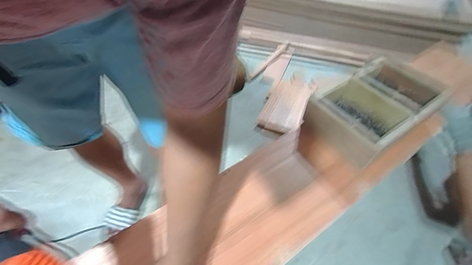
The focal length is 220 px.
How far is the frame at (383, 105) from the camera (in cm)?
62.2
